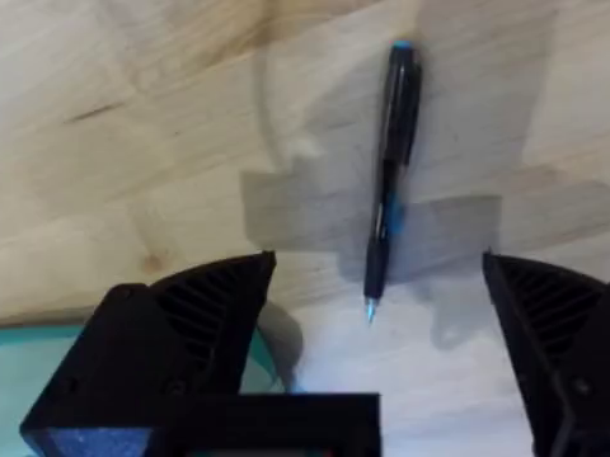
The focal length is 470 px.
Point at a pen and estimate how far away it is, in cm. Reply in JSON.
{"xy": [403, 78], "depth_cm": 20.7}
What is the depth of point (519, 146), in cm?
22.2
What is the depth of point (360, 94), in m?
0.22
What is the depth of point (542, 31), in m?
0.20
